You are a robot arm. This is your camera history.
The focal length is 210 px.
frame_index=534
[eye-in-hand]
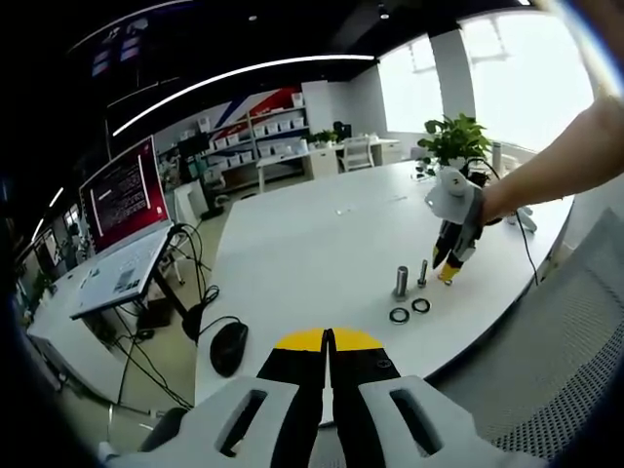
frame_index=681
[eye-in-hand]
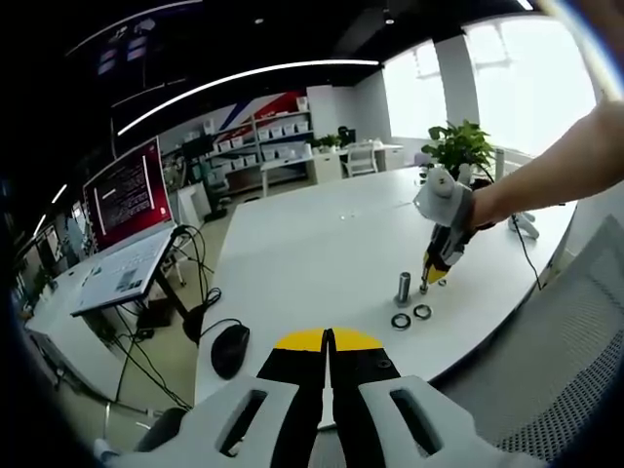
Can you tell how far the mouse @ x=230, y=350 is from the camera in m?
0.28

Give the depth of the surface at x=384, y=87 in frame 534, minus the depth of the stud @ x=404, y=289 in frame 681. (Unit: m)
3.14

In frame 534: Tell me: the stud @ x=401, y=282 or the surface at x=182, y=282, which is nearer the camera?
stud @ x=401, y=282

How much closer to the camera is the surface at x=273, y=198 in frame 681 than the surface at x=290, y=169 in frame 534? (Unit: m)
3.64

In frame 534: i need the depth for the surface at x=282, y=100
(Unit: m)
4.57

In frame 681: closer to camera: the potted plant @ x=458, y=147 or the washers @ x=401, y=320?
washers

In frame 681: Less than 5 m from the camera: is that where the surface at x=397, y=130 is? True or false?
true

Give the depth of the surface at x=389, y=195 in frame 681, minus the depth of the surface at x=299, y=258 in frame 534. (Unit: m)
0.37

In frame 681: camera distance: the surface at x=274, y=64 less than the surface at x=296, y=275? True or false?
false

